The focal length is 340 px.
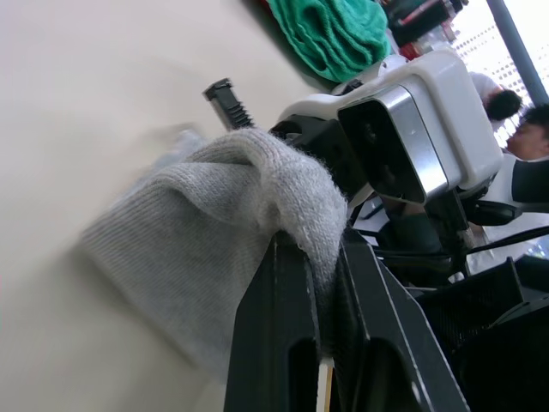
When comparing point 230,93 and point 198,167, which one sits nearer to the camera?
point 198,167

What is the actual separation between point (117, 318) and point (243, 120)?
0.406 feet

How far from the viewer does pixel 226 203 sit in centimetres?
9.2

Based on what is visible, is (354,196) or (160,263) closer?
(160,263)

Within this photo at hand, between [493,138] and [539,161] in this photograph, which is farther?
[539,161]

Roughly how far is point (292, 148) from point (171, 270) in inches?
2.19

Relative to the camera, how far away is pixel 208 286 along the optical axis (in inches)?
4.29

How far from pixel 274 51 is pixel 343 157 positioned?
0.777ft

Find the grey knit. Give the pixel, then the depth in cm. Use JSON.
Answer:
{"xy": [214, 224], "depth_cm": 10.0}

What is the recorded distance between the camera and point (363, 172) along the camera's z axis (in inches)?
5.73

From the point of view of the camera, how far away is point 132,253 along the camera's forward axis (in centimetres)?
10.6

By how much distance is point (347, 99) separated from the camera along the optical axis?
133 mm

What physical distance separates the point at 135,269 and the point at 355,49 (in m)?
0.38

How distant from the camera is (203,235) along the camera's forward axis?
103 mm

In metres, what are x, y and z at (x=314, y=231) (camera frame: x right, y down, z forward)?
(0.009, 0.005, 0.070)

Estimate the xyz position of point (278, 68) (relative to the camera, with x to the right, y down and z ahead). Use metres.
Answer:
(0.005, -0.137, 0.332)

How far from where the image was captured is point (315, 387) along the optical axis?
0.06m

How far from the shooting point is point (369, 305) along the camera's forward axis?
62 millimetres
